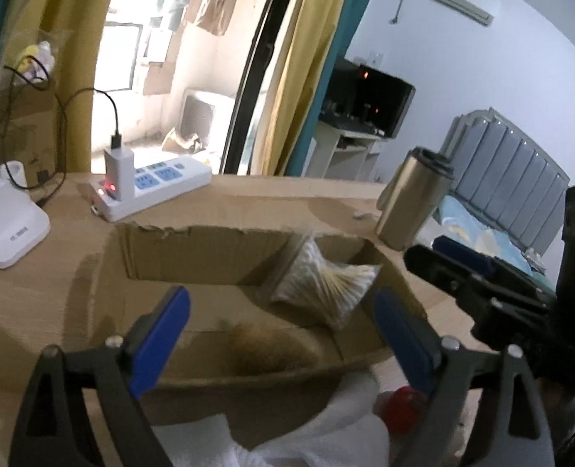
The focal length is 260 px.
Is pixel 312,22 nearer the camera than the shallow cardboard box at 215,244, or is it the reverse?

shallow cardboard box at 215,244

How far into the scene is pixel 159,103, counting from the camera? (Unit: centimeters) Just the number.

192.7

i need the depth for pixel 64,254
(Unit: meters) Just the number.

0.198

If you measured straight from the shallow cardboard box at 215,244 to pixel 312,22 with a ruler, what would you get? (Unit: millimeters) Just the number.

901

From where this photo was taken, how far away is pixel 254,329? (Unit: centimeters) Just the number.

19.1

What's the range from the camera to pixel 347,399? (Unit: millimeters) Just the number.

141

